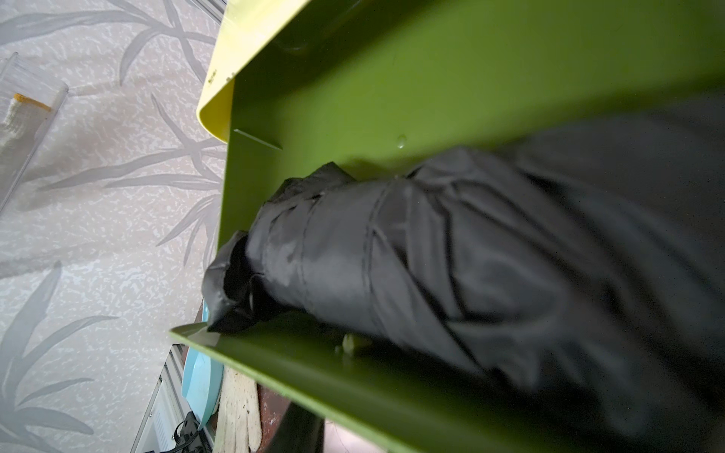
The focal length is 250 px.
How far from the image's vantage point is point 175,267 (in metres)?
0.614

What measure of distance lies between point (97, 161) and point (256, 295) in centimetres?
62.3

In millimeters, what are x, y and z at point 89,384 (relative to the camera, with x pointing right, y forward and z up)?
(-561, 538, -308)

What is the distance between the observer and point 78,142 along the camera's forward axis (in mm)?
478

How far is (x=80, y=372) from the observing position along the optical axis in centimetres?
52.6

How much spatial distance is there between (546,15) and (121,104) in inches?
27.61

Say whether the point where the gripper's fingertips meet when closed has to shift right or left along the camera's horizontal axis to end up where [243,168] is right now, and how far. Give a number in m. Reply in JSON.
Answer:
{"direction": "left", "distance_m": 0.064}

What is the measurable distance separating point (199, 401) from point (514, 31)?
24.03 inches

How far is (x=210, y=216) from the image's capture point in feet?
2.128

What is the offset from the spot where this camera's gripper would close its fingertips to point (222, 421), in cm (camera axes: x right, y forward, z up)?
(-20.8, 30.7, -23.5)

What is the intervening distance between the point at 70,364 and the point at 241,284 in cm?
70.4

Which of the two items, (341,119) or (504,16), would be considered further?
(341,119)

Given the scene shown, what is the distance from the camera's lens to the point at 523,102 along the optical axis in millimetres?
71

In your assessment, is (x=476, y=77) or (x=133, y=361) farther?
(x=133, y=361)

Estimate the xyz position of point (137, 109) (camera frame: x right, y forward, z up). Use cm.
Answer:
(-44.8, 52.5, 23.0)

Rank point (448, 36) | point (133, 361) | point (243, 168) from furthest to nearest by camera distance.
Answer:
point (133, 361), point (243, 168), point (448, 36)

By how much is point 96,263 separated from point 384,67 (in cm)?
69.0

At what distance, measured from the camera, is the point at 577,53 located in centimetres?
6.4

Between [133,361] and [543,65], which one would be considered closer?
[543,65]

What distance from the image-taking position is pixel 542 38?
0.070m

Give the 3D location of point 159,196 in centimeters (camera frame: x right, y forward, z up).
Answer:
(-43.7, 57.2, 6.8)

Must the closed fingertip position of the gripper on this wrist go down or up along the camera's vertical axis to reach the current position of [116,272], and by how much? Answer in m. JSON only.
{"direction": "down", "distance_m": 0.037}

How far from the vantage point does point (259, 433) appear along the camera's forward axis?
1.134 feet

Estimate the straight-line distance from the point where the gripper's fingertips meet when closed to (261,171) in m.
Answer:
0.113

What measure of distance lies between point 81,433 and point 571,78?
0.909 metres

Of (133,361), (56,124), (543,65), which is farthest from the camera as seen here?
(133,361)

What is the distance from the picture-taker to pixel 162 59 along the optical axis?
539mm
